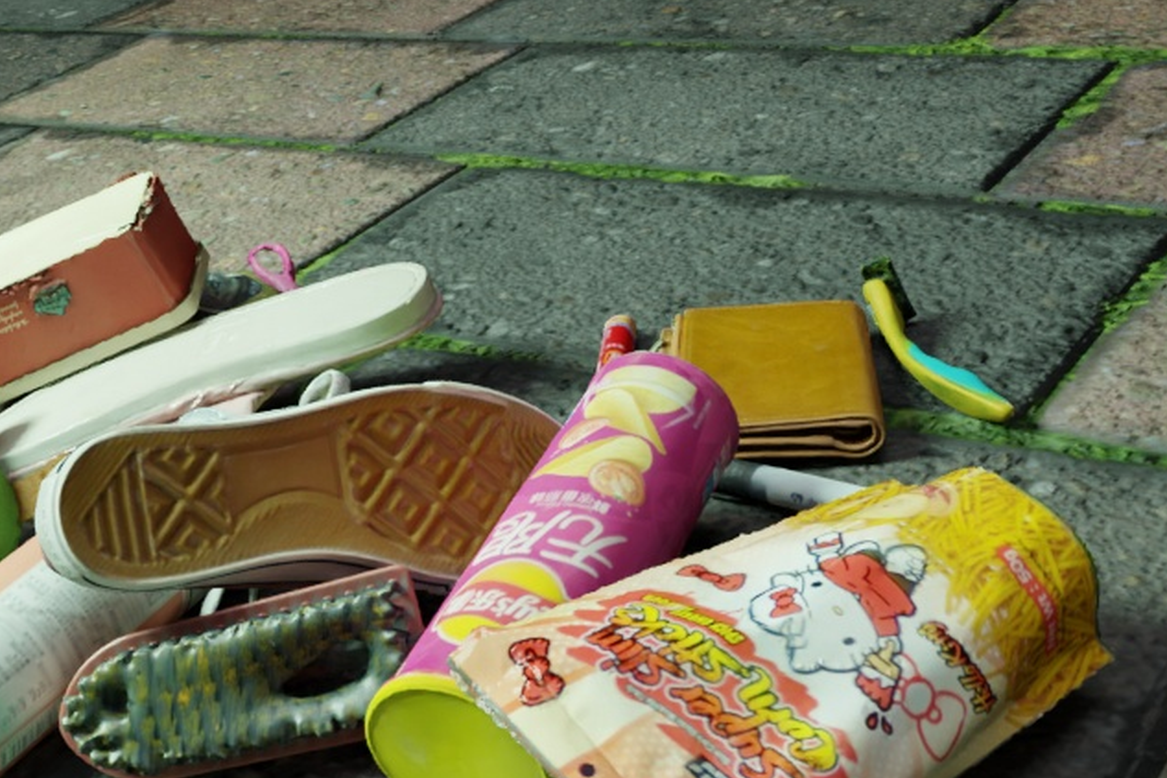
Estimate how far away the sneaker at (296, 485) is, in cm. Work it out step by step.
Edge pixels: (40, 485), (522, 485)
True size parallel to the image plane ≈ 20.2 cm
Size in the image = 522 - 40 = 482 px
Focal length ≈ 1690 px
Distance from the camera = focal length * true size / size in the image = 1690 * 20.2 / 482 = 70.8 cm
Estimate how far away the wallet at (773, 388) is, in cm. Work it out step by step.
Edge pixels: (658, 349), (871, 349)
True size parallel to the image plane ≈ 10.2 cm
Size in the image = 871 - 658 = 213 px
Distance from the camera = focal length * true size / size in the image = 1690 * 10.2 / 213 = 80.9 cm
